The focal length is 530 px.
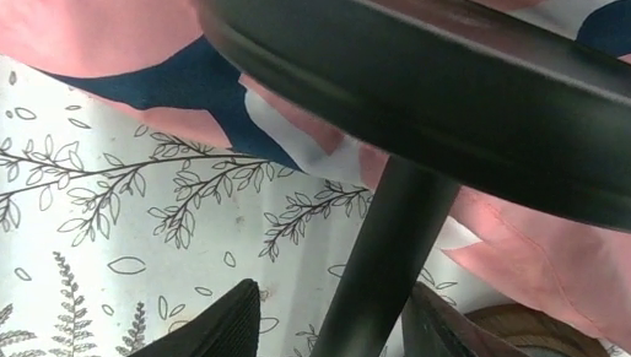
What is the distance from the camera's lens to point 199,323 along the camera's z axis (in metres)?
0.108

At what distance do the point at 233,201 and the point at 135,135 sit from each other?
0.034 metres

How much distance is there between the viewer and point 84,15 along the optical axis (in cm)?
12.5

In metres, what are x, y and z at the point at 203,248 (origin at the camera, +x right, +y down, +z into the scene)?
(-0.034, 0.022, 0.162)

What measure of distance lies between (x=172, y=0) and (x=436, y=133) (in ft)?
0.297

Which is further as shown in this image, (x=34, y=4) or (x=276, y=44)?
(x=34, y=4)

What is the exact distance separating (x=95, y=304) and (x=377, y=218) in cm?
9.3

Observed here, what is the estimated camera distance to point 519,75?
6.3cm

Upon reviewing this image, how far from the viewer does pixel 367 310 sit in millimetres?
129

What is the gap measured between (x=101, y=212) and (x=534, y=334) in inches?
5.68

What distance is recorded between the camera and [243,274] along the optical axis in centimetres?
16.4

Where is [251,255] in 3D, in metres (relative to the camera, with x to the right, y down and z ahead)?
(-0.020, 0.024, 0.164)

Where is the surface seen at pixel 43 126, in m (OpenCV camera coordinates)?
(-0.076, -0.014, 0.152)

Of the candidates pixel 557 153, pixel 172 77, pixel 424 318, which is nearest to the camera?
pixel 557 153

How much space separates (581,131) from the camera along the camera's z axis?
6.4 centimetres

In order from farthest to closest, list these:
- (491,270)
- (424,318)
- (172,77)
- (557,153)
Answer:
(491,270) → (172,77) → (424,318) → (557,153)

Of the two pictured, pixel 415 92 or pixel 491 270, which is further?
pixel 491 270

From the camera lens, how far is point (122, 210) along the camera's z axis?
157 mm

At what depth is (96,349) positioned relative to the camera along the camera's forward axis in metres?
0.161

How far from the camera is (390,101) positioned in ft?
0.227

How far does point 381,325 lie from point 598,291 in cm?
6.9

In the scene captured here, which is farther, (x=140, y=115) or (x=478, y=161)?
(x=140, y=115)

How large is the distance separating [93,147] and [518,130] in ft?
0.411
